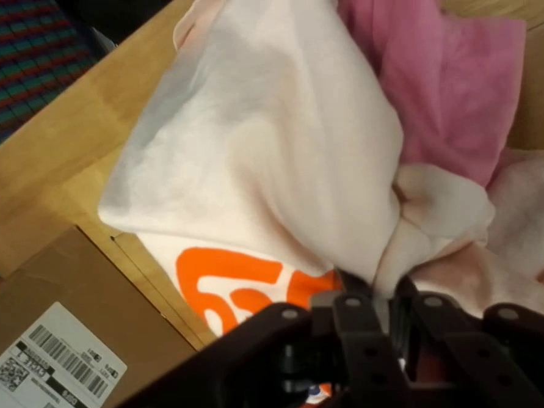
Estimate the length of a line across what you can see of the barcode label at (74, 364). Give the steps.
Actual span ≈ 9.1 cm
Edges: (34, 329), (104, 391)
Span in pixels = √((104 − 34)² + (391 − 329)²) = 94 px
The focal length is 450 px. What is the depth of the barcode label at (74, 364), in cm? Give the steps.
Depth = focal length × actual span / span in pixels = 450 × 9.1 / 94 = 43.6 cm
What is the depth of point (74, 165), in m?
0.47
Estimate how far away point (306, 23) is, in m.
0.16
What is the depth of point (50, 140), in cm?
45.8
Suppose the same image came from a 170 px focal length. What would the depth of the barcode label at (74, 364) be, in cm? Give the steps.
Depth = focal length × actual span / span in pixels = 170 × 9.1 / 94 = 16.5 cm
